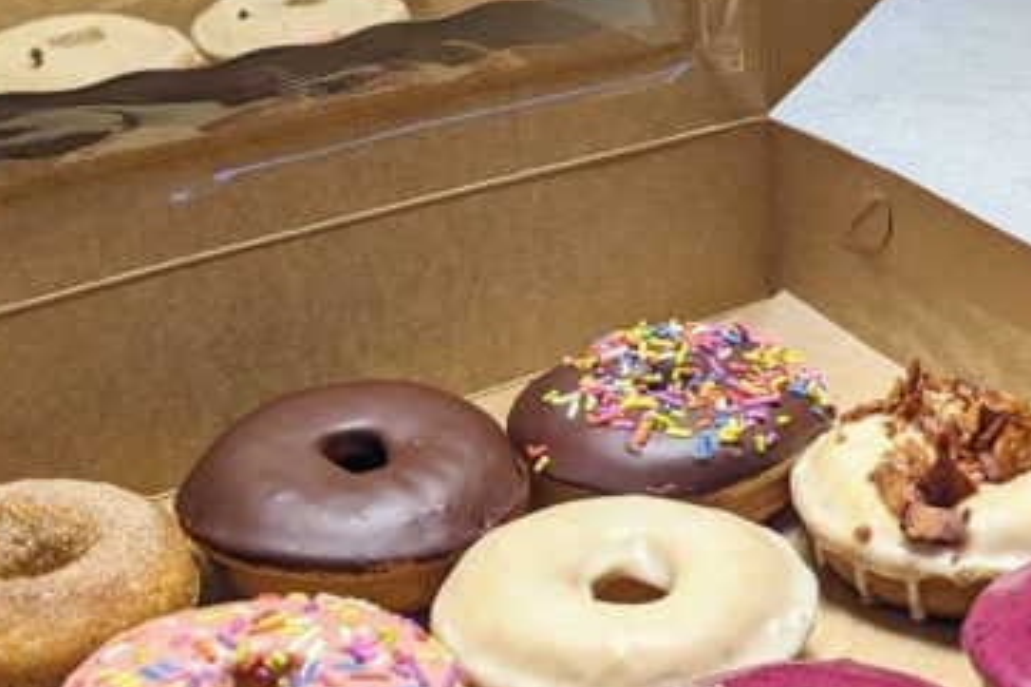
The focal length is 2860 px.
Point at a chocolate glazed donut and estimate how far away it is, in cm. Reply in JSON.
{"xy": [354, 494], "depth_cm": 66.2}
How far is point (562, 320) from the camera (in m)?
0.77
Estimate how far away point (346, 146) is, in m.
0.72
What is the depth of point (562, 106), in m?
0.74
